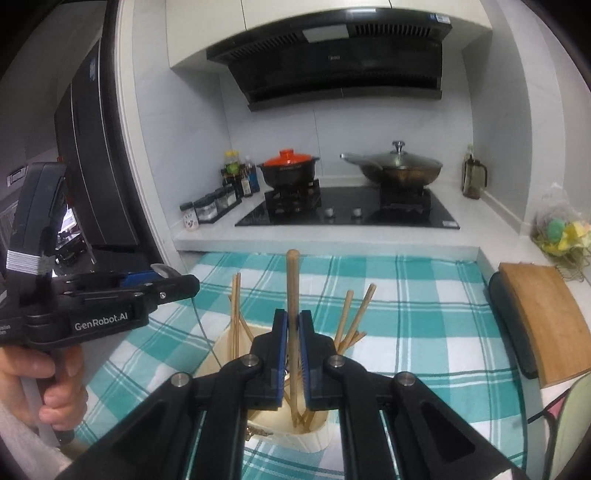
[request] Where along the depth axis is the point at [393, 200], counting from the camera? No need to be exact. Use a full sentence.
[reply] The point at [393, 200] is at a depth of 0.72 m.
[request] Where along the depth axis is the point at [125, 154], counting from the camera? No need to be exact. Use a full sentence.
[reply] The point at [125, 154] is at a depth of 0.58 m.
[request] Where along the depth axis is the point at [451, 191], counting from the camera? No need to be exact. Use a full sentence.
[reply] The point at [451, 191] is at a depth of 0.84 m.
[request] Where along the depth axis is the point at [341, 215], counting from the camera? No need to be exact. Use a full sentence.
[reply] The point at [341, 215] is at a depth of 0.73 m.
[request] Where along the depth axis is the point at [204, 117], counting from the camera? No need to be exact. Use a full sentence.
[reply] The point at [204, 117] is at a depth of 0.88 m.
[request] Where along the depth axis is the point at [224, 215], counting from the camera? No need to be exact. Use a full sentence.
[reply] The point at [224, 215] is at a depth of 0.93 m.
